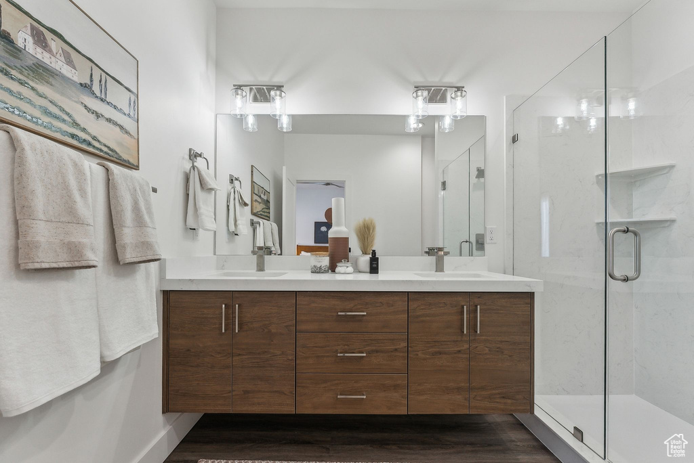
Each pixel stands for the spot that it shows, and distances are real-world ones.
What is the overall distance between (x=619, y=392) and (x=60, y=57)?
2503 mm

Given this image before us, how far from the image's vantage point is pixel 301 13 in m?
2.20

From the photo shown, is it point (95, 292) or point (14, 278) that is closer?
point (14, 278)

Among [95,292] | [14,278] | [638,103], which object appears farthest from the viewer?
[638,103]

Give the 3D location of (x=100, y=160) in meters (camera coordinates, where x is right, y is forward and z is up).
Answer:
(-0.86, 1.20, 0.25)

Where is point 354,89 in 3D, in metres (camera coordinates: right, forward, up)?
(0.05, 2.21, 0.92)

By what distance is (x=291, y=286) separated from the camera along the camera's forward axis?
1546 mm

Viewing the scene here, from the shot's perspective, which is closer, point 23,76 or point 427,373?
point 23,76

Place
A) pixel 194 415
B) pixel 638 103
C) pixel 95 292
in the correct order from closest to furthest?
pixel 95 292 → pixel 638 103 → pixel 194 415

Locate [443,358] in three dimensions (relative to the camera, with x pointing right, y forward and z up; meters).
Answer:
(0.43, 1.54, -0.57)

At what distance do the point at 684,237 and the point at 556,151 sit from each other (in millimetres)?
683

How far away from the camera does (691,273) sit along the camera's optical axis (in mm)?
1461

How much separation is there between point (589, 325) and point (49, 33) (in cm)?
236

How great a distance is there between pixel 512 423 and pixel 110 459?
1915 millimetres

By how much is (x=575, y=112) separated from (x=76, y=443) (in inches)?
97.3

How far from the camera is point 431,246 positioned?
2.17 meters

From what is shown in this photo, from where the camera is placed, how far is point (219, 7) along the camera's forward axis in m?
2.20

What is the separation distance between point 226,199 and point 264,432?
1348 millimetres

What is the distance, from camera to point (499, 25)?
2213 millimetres

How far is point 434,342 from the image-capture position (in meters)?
1.54

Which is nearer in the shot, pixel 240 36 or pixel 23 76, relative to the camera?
pixel 23 76

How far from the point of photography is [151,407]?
1.48 m

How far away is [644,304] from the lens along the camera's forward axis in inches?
63.4
